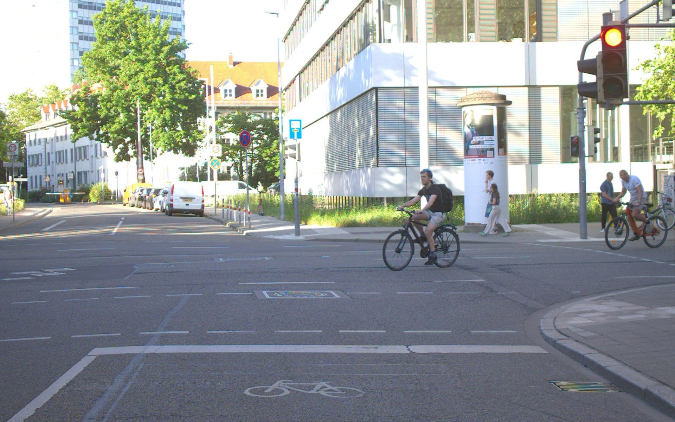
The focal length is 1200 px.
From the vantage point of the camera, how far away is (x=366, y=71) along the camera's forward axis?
169 feet

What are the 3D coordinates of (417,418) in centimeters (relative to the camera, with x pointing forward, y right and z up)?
(830, 57, -145)

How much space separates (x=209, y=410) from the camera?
8.45 m

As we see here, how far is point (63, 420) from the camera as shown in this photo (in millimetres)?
8113

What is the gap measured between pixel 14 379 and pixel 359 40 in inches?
1829

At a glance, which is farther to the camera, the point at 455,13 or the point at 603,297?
the point at 455,13

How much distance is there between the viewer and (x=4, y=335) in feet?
43.2

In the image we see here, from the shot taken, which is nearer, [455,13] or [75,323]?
[75,323]

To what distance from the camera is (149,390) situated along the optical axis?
30.2 ft

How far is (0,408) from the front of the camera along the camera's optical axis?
28.7 ft

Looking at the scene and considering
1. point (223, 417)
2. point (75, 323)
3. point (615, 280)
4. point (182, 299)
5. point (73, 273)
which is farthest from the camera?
point (73, 273)

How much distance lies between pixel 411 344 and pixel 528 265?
1047cm

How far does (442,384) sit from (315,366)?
1.33 meters

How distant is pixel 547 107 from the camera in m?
47.7

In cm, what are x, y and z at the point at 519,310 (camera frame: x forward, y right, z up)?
(1498, 229, -129)

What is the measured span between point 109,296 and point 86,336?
429 centimetres

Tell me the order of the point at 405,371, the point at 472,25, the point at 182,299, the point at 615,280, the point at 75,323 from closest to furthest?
the point at 405,371 → the point at 75,323 → the point at 182,299 → the point at 615,280 → the point at 472,25

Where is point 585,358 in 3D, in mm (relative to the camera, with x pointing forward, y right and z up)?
(11113, 2310, -1389)

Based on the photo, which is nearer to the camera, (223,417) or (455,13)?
(223,417)

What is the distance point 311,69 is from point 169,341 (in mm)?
67553

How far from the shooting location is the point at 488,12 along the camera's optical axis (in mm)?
47466

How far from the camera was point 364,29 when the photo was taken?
53.8 meters

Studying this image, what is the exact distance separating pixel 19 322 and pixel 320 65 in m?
60.8
